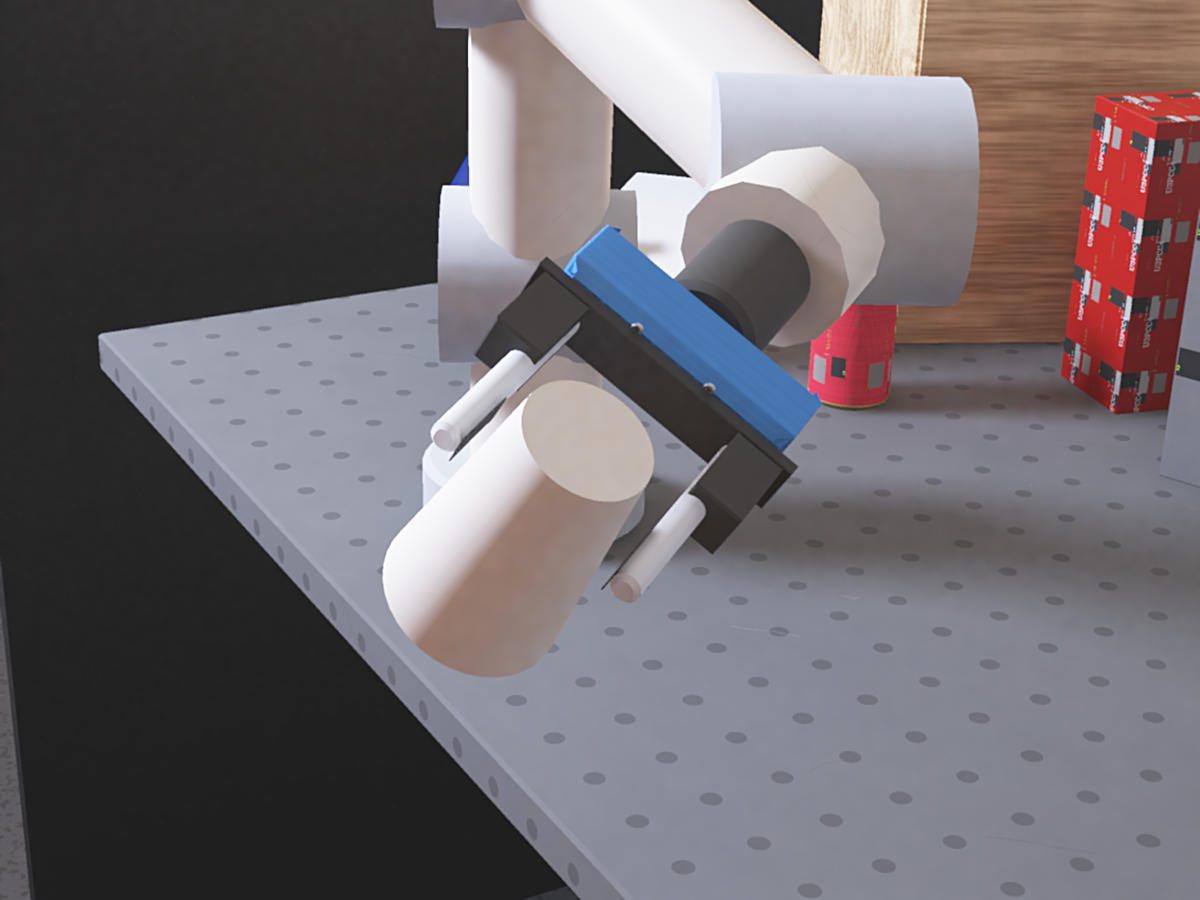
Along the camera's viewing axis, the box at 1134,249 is 1.27 meters out.
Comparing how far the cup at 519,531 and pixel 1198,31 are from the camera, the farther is pixel 1198,31.
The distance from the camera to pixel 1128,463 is 1.24 meters.
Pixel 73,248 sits 1.71 meters from the camera.
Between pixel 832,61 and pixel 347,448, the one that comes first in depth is pixel 347,448.
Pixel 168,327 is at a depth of 1.41 meters.
